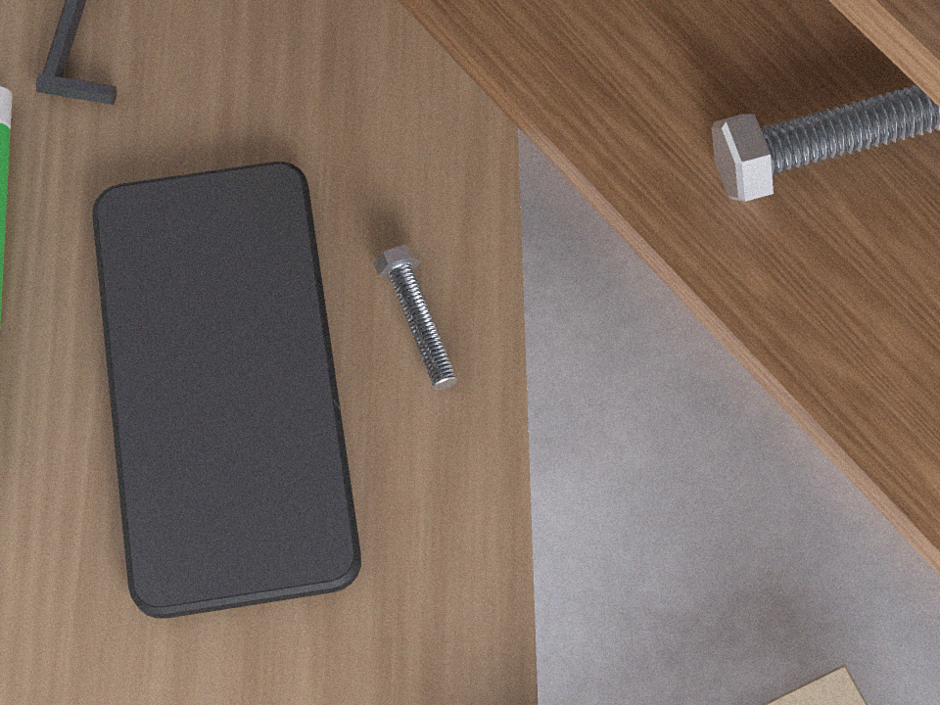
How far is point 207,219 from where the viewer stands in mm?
647

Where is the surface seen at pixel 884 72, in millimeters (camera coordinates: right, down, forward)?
(133, -89, 657)

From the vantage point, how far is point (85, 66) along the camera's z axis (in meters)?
0.678

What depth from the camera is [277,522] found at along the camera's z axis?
23.97 inches

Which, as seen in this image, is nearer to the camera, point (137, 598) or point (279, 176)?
point (137, 598)

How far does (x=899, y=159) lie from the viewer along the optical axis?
64.6cm

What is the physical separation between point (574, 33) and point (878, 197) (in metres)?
0.111

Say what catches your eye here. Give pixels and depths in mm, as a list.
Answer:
- bolt (416, 311): 633 mm

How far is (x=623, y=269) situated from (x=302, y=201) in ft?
0.340

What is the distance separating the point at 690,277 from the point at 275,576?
0.156m

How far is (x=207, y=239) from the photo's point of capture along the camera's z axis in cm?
64.5

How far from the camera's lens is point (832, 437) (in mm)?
611

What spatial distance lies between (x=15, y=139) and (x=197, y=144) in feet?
0.195

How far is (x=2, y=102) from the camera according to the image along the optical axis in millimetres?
662

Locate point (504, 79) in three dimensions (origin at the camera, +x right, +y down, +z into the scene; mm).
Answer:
(11, -87, 658)

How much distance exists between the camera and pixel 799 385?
61.7 centimetres

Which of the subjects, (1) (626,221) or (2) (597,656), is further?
(1) (626,221)
